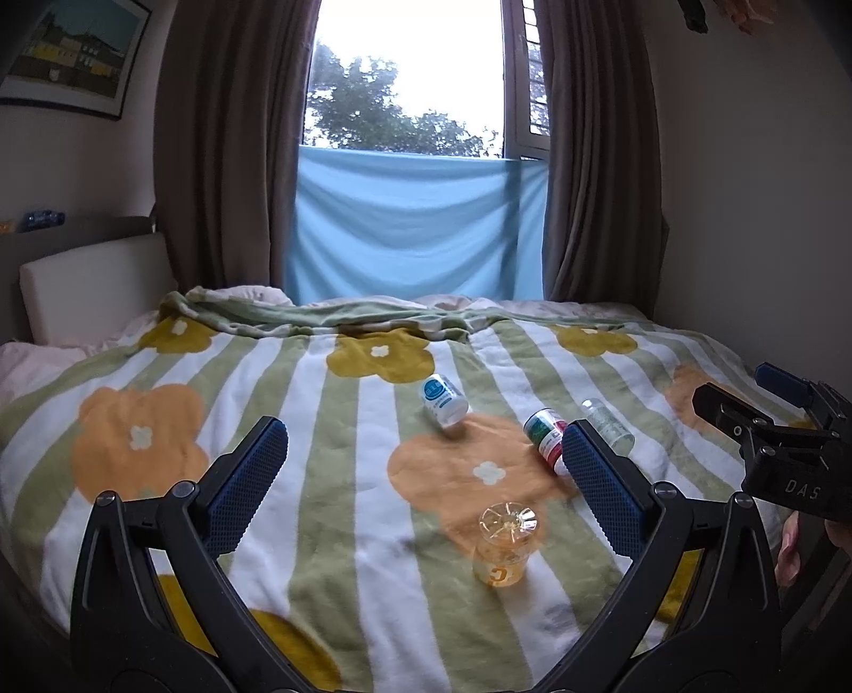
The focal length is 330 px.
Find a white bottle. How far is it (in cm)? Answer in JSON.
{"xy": [448, 405], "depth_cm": 51.8}
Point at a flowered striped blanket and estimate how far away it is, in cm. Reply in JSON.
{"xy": [350, 564], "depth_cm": 26.9}
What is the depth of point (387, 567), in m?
0.27
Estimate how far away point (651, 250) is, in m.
1.19
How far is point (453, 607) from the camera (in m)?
0.23
